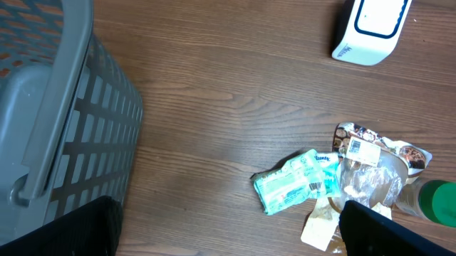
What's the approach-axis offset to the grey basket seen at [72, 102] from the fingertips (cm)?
About 7.6 centimeters along the axis.

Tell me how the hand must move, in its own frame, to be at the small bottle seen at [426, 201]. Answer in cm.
The fingertips will meet the small bottle seen at [426, 201] after a gripper-frame move of 30.2 centimeters right, 18.2 centimeters down and 19.5 centimeters forward.

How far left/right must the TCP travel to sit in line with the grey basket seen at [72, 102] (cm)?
Close to 10.5 centimeters left.

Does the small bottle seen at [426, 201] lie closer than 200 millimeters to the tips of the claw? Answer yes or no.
no

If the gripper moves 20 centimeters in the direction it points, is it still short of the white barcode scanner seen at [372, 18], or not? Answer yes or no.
yes

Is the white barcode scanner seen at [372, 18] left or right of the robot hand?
Confirmed: right.

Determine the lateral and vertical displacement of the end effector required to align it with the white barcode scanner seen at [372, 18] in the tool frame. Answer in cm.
Move the gripper 23.5 centimeters right and 7.0 centimeters up.

